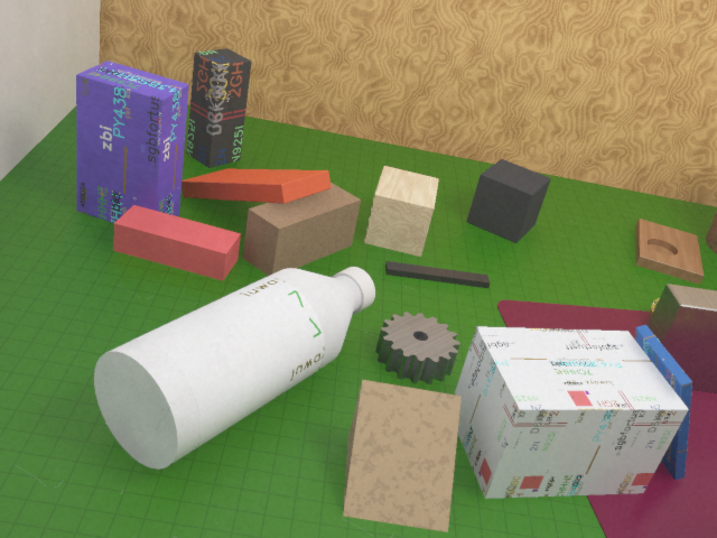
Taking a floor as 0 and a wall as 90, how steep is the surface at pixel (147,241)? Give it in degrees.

90°

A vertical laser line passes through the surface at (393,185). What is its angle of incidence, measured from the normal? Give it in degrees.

0°

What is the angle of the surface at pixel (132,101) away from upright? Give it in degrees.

0°

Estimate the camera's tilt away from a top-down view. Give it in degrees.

59°

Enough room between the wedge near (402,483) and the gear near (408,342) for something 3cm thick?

yep

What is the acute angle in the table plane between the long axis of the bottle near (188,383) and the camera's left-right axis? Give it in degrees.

52°

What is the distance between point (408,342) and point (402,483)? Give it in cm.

12cm

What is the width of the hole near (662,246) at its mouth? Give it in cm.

3cm

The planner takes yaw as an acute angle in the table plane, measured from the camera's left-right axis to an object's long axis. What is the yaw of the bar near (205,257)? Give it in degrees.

12°

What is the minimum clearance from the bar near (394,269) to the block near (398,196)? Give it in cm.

2cm

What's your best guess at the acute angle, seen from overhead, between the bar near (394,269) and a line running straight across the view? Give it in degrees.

3°

